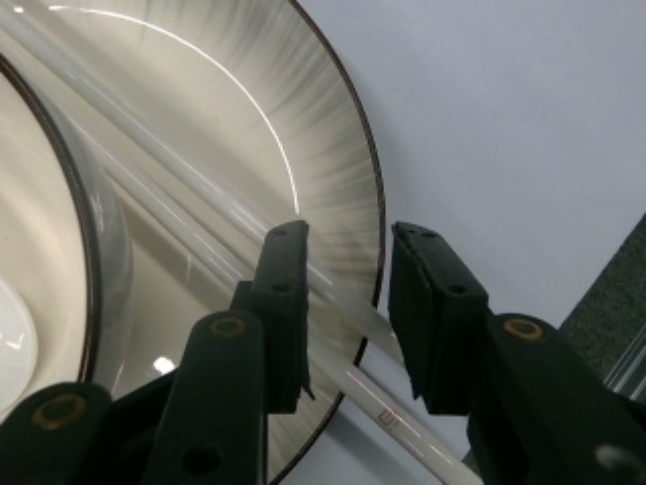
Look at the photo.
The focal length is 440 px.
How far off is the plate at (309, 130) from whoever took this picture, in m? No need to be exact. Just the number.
0.13
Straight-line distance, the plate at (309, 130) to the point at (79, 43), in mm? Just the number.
76
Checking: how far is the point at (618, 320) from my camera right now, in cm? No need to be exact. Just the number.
93
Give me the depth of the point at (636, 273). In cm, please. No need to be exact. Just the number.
94
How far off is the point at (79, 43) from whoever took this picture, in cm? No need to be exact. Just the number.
13
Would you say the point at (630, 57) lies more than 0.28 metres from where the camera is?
no
